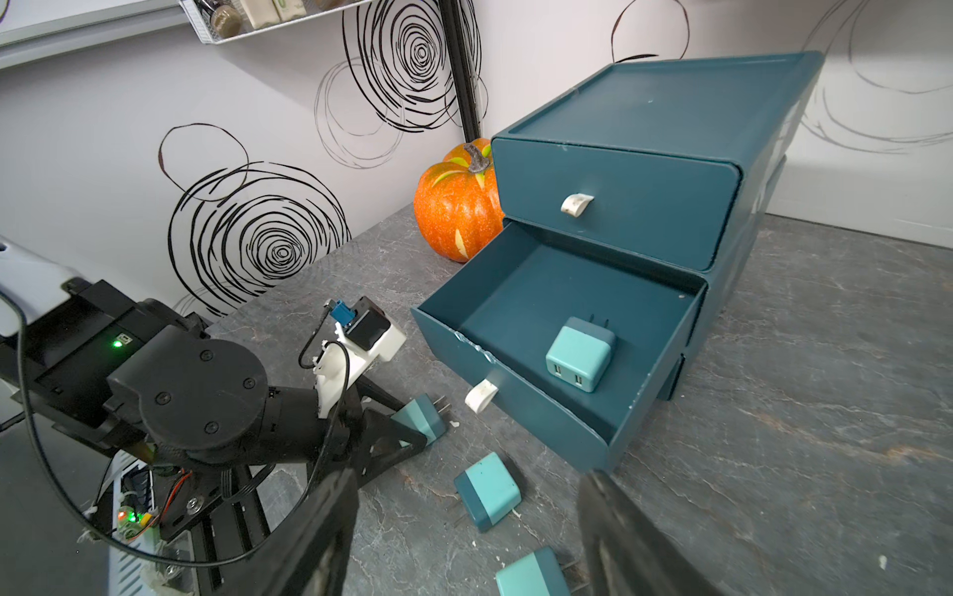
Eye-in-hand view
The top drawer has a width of 2.7 in.
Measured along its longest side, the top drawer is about 7.1 in.
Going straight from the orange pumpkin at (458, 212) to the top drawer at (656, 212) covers 11.4 in.
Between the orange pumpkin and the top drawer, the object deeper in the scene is the orange pumpkin.
